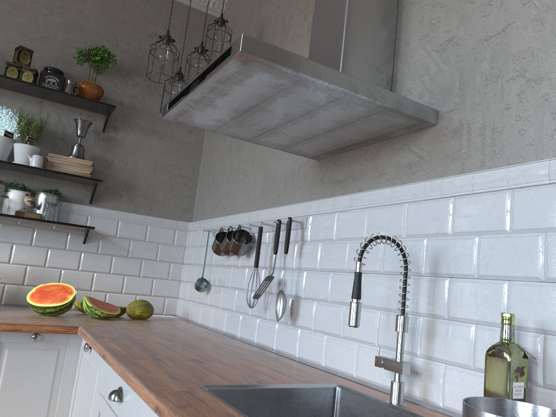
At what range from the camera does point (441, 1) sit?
167 centimetres

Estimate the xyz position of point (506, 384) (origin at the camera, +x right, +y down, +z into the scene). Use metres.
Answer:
(0.45, 0.38, 1.04)

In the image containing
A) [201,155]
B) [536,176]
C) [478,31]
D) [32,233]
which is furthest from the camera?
[201,155]

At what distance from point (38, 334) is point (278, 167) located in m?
1.37

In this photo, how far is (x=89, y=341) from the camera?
1.96 metres

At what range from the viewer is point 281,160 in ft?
8.16

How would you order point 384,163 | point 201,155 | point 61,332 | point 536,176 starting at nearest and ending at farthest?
1. point 536,176
2. point 384,163
3. point 61,332
4. point 201,155

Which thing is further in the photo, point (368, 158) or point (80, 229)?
point (80, 229)

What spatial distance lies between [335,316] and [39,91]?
234 centimetres

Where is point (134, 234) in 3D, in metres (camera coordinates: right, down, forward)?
(-1.11, 0.18, 3.24)

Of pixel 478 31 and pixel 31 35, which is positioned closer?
pixel 478 31

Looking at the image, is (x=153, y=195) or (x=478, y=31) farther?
(x=153, y=195)

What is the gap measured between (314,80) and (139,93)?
2.39 m

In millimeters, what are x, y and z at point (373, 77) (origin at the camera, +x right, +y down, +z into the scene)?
(271, -474, 1746)

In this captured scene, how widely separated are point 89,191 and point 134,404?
2.13 m

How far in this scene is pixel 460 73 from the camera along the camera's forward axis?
1.53m

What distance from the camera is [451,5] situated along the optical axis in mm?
1624

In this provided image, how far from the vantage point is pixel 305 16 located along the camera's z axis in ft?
8.35

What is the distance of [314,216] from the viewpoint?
205 centimetres

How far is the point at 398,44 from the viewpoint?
183 centimetres

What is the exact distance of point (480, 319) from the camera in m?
1.26

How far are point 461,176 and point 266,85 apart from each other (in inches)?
24.8

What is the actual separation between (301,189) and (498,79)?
1.07 metres
